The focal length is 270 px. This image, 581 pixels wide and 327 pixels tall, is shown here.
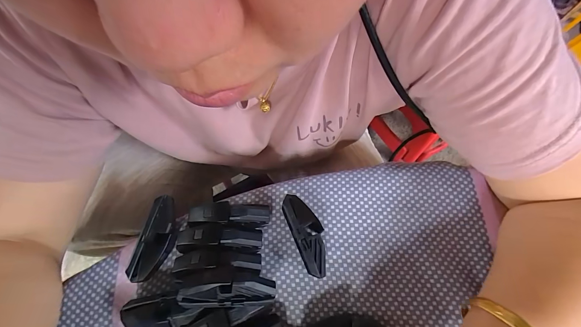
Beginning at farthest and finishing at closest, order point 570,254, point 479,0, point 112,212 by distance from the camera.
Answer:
point 112,212
point 570,254
point 479,0

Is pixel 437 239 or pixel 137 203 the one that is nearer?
pixel 437 239

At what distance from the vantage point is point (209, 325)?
0.197 meters

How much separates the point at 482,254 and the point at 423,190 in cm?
7.0

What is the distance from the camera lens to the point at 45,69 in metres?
0.181

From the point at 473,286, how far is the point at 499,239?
0.044 metres

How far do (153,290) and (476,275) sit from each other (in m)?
0.275

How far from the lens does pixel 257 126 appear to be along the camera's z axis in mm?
302

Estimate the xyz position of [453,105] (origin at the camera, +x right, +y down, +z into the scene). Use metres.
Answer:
(0.119, -0.042, 0.195)

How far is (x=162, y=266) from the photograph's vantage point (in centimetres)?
23.3

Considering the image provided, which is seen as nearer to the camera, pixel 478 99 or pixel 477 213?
pixel 478 99

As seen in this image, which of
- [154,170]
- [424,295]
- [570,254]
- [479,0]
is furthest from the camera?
[154,170]

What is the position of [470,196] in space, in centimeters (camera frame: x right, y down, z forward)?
(16.7, 3.1, 24.7)

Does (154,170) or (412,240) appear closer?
(412,240)

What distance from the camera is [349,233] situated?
24.0cm

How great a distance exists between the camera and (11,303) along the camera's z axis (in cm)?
19.7

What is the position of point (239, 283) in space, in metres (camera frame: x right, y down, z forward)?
(-0.038, 0.090, 0.201)

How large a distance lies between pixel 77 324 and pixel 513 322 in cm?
31.7

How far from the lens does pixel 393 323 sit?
0.214 m

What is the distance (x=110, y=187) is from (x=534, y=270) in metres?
0.401

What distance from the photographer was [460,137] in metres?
0.212

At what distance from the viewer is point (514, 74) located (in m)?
0.169

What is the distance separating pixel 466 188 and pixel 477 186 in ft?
0.036
